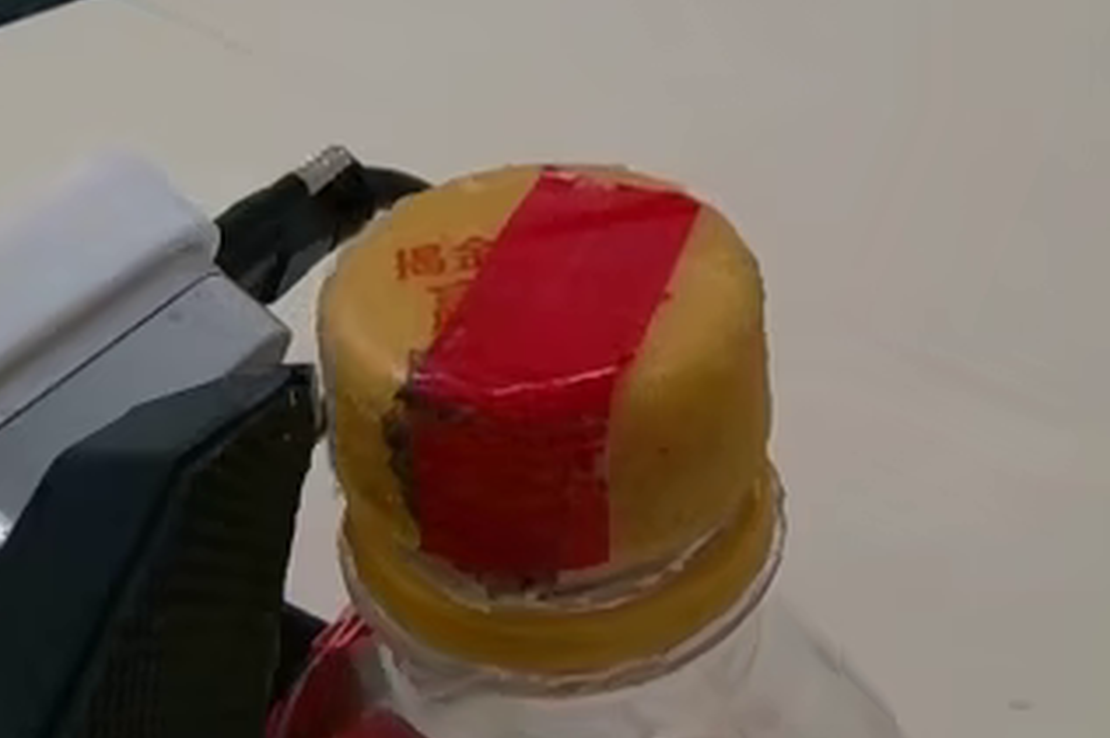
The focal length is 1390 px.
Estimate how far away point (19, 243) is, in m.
0.136
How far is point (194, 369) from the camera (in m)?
0.136
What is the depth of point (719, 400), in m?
0.081
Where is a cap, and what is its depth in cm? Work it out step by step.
Position in the image: (540, 330)
Opposite edges: (530, 167), (565, 670)
Size in the image = √((565 − 530)² + (670 − 167)²) = 504 px
Actual size ≈ 3.2 cm
Depth = focal length × actual size ÷ size in the image = 1390 × 3.2 ÷ 504 = 8.8 cm
